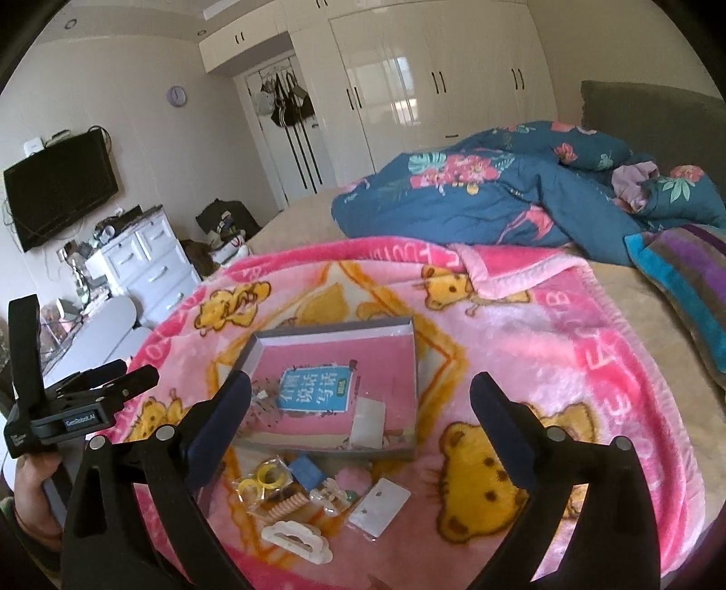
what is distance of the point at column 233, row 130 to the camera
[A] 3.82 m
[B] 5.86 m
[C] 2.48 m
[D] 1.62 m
[C] 2.48 m
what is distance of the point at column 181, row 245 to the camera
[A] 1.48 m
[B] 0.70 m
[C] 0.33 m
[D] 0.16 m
[A] 1.48 m
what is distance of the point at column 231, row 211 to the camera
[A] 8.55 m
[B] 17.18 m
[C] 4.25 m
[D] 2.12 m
[D] 2.12 m
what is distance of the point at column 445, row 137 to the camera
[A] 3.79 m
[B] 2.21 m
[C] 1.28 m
[B] 2.21 m
